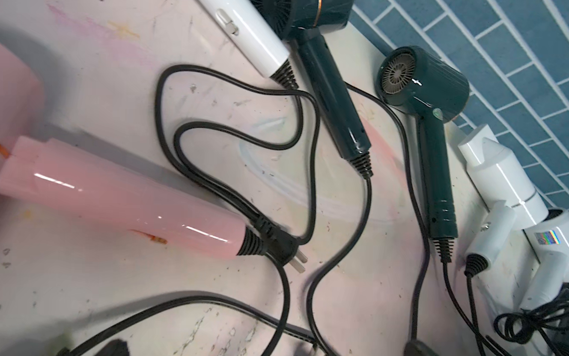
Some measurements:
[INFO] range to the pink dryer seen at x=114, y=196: 15cm
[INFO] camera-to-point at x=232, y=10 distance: 25cm
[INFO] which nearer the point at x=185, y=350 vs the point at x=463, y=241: the point at x=185, y=350
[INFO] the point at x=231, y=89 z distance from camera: 26cm
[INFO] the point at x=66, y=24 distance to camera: 19cm
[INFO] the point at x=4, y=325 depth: 14cm
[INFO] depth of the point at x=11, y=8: 18cm
